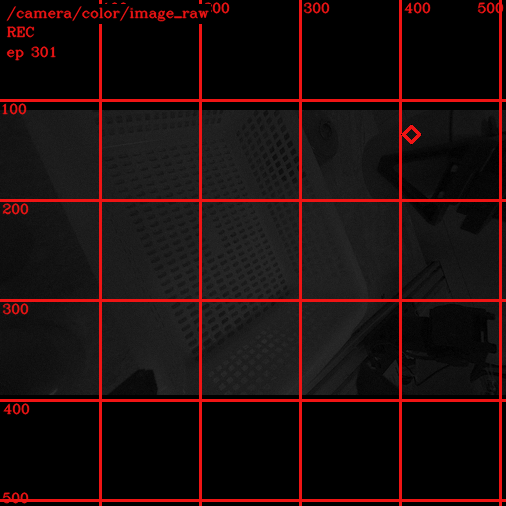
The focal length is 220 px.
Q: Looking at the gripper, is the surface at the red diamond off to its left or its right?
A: right
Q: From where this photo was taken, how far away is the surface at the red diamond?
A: 22.3 cm
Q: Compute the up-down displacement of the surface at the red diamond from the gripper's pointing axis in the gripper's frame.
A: 8.3 cm up
